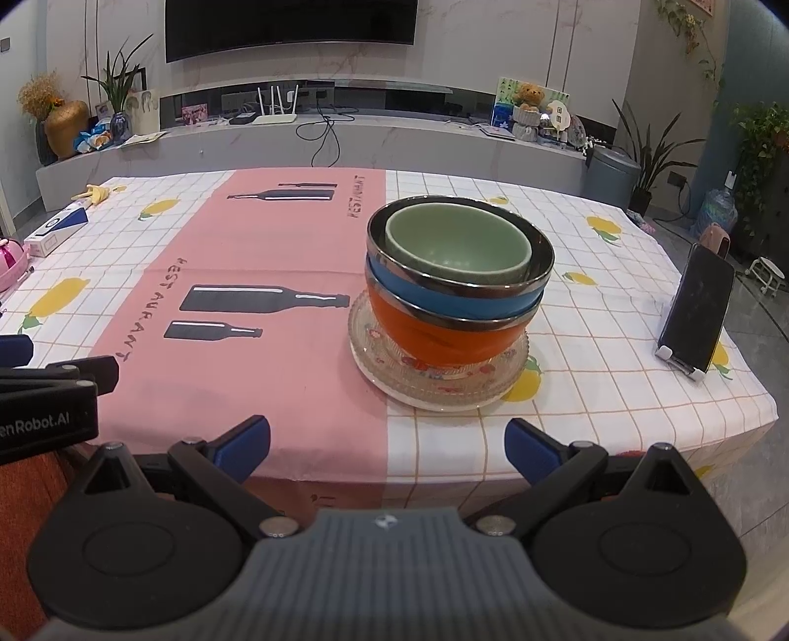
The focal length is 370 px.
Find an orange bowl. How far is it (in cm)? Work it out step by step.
Location: (437, 345)
Endpoints: (379, 322), (516, 339)
Apparent size = √((516 - 379)² + (339 - 322)²) = 138 px
True size ≈ 9.2 cm
Depth = focal length × true size / apparent size = 370 × 9.2 / 138 = 24.7 cm
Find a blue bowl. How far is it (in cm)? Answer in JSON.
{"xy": [442, 303], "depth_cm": 20.4}
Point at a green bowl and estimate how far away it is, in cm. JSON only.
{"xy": [450, 241], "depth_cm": 25.9}
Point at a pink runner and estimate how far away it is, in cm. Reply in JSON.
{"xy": [294, 374], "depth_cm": 28.4}
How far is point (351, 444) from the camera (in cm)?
24.3
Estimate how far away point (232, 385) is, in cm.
26.9
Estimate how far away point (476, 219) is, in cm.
26.2
